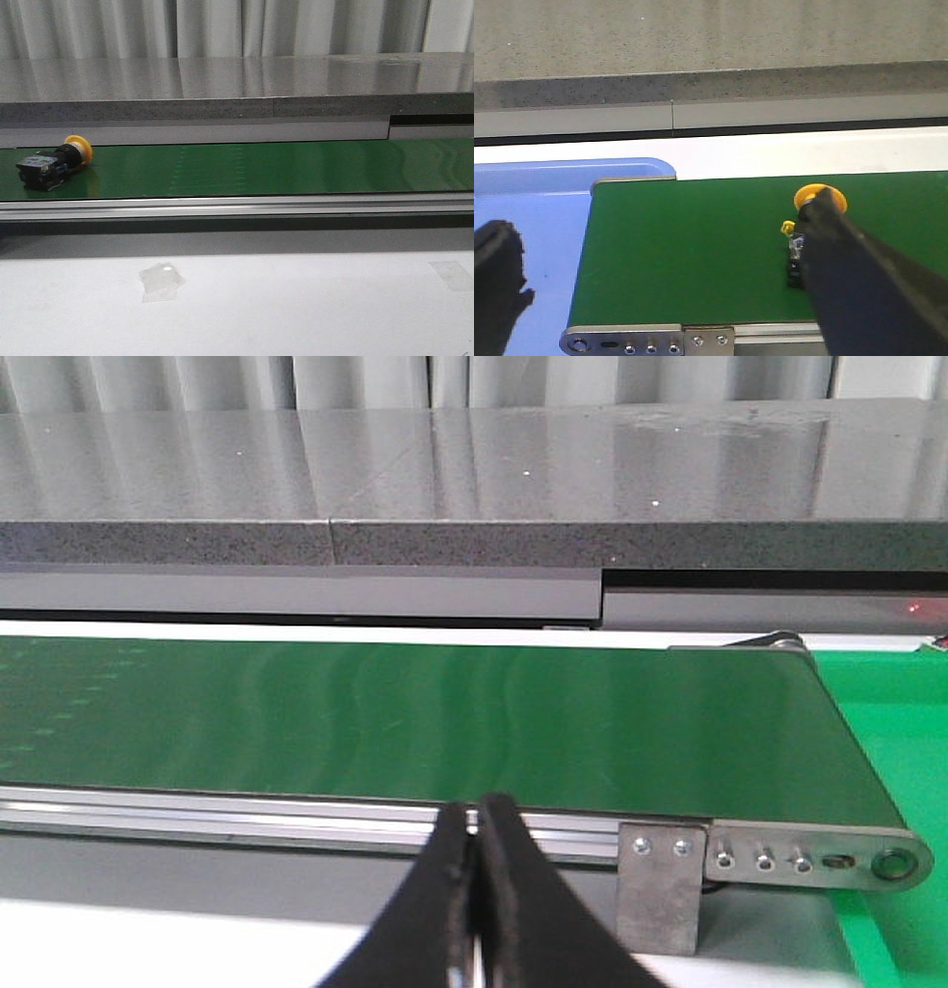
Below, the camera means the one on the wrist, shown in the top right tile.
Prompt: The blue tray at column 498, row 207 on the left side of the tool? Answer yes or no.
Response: yes

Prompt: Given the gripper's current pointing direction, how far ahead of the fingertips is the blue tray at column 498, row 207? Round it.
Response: roughly 14 in

